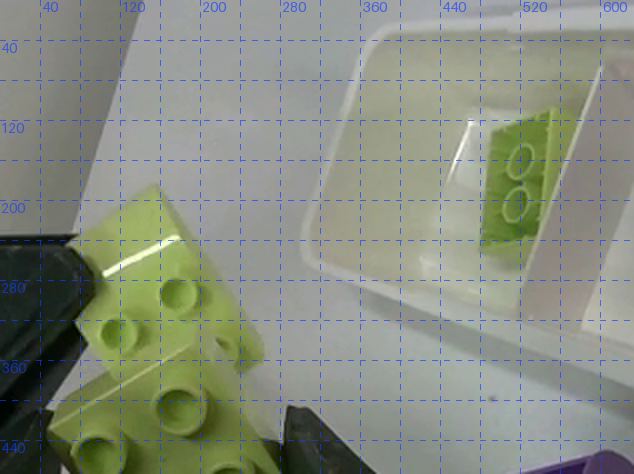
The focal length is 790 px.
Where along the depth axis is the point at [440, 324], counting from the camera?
The point at [440, 324] sits about 33.9 cm away.
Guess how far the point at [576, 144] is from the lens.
Roughly 26.3 cm.
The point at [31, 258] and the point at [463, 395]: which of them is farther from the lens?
It's the point at [463, 395].
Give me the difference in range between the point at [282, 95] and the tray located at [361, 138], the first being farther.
Roughly 14.6 cm farther from the camera.
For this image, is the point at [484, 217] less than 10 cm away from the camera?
no
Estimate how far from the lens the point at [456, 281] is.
Around 33.6 cm.
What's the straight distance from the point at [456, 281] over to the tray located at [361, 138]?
Estimated: 7.0 cm.
